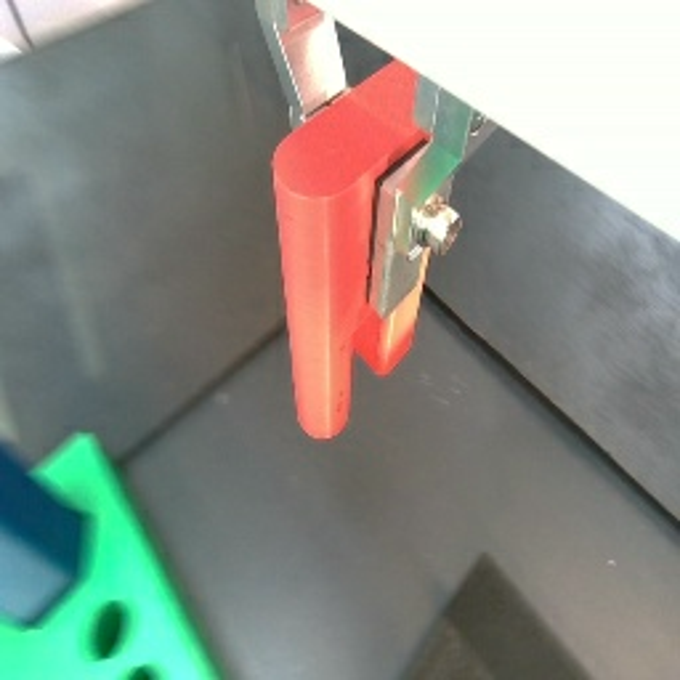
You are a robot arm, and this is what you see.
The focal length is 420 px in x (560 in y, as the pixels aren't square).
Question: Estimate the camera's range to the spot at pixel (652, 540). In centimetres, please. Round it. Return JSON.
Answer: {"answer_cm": 28}

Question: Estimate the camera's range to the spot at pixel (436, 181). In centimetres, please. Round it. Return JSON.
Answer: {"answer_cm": 12}

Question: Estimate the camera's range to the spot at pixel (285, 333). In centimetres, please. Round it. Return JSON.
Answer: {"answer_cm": 36}

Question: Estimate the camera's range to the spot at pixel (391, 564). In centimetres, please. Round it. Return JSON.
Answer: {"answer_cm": 27}

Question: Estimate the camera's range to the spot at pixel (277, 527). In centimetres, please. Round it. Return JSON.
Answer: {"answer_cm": 29}

